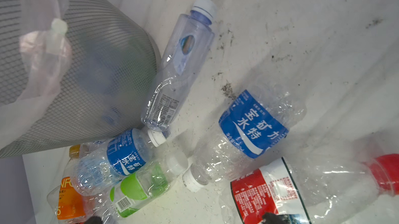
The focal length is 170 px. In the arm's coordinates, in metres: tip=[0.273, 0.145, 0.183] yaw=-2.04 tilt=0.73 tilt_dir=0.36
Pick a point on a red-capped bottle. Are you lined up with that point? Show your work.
Red-capped bottle: at (309, 202)
Spot straight below the gripper: (246, 164)
Error right in the image ~ 0.067 m
Error up in the image ~ -0.021 m
Image right, in the arm's axes = (cos(yaw), sin(yaw)) = (cos(-2.04), sin(-2.04)) = (-0.452, -0.892)
Image up, in the arm's axes = (-sin(yaw), cos(yaw)) = (0.892, -0.452)
Move = error right * image right + error up * image up = 0.067 * (-0.452, -0.892) + (-0.021) * (0.892, -0.452) = (-0.049, -0.050) m
New position = tip + move = (0.273, 0.145) + (-0.049, -0.050) = (0.224, 0.095) m
Length of the move = sqrt((-0.049)**2 + (-0.050)**2) = 0.070 m
Lined up (within 0.02 m)? 0.070 >= 0.02, so no
